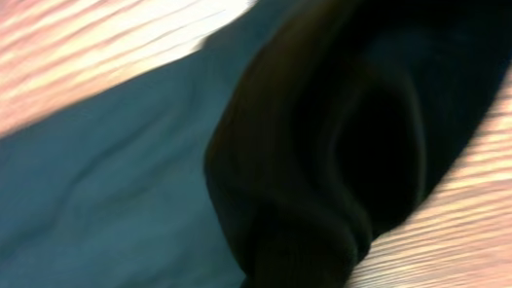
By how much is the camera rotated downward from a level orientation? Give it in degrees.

79

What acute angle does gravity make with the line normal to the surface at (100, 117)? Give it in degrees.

3

